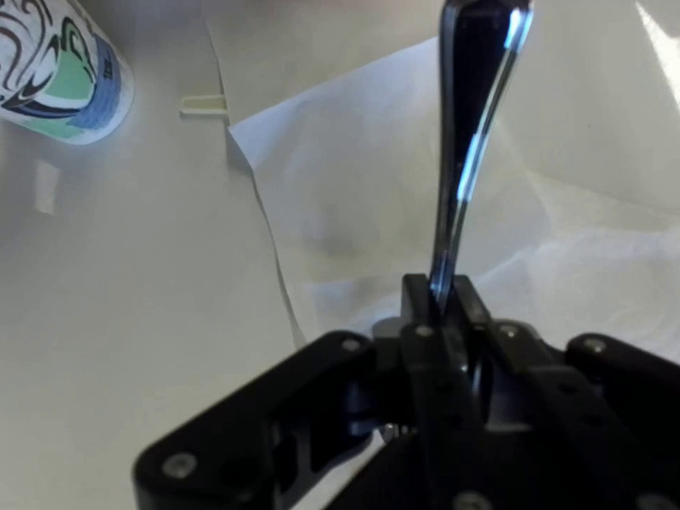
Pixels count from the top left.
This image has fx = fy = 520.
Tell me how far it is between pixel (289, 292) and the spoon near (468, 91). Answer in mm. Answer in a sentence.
Between pixel (289, 292) and the spoon near (468, 91), the distance is 144 millimeters.
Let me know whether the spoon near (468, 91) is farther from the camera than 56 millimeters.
Yes.
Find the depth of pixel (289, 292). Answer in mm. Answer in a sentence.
The distance from the camera to pixel (289, 292) comes out to 246 millimeters.
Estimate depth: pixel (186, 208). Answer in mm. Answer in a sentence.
As far as I can tell, pixel (186, 208) is 269 millimeters from the camera.
